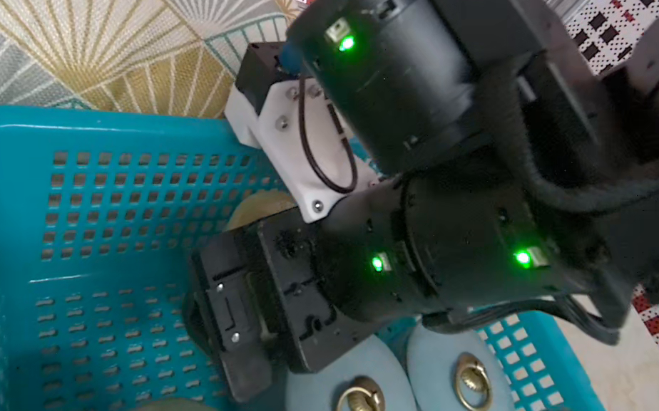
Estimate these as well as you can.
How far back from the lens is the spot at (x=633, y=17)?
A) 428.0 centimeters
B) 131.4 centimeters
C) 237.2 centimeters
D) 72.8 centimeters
D) 72.8 centimeters
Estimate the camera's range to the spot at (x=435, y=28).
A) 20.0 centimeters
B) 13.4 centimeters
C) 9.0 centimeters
B) 13.4 centimeters
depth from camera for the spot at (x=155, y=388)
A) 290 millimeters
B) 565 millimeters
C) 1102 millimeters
A) 290 millimeters
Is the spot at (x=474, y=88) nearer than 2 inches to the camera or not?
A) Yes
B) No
B) No
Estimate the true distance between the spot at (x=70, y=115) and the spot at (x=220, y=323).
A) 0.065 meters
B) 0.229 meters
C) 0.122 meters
C) 0.122 meters
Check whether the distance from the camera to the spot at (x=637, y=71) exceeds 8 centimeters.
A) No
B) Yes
B) Yes
